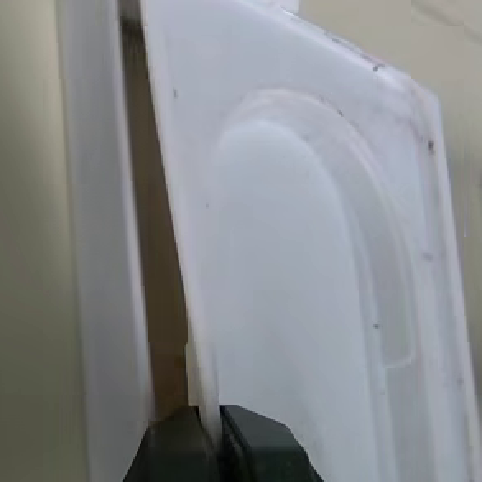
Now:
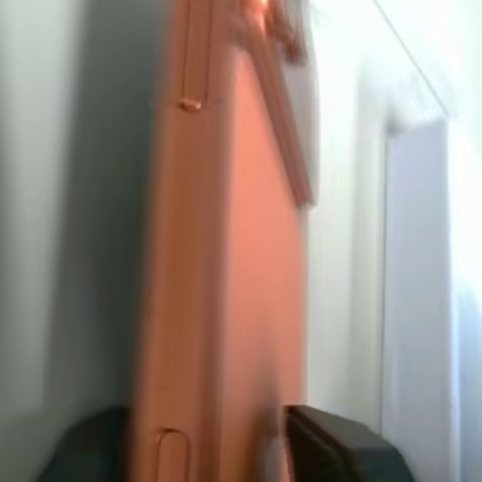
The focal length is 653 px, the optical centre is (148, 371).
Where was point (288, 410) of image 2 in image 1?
on the gripper
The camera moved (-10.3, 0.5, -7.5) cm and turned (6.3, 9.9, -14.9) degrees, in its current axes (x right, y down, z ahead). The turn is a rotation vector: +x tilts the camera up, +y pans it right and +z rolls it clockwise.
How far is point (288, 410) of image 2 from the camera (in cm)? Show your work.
In image 1: it moves with the camera, so can't triangulate
Depth by eye ≈ 9.3 cm
